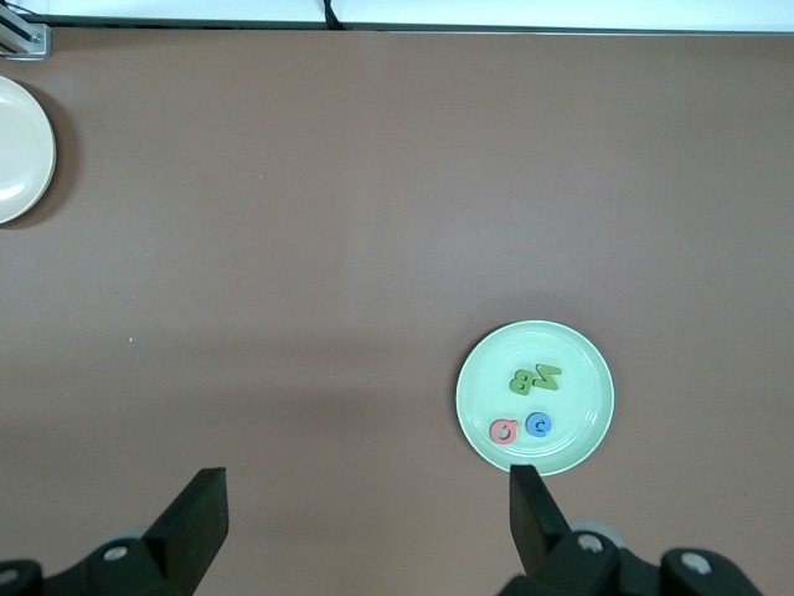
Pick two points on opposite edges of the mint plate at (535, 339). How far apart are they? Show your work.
Actual span ≈ 20.4 cm
Edge pixels: (455, 387), (614, 406)
Span in pixels = √((614 − 455)² + (406 − 387)²) = 160 px
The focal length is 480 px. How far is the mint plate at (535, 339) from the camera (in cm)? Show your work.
Depth = focal length × actual span / span in pixels = 480 × 20.4 / 160 = 61.2 cm
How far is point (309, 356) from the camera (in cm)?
63.6
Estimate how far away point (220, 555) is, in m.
0.65
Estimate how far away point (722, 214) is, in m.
0.61
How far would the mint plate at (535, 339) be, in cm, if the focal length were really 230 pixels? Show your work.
Depth = focal length × actual span / span in pixels = 230 × 20.4 / 160 = 29.3 cm
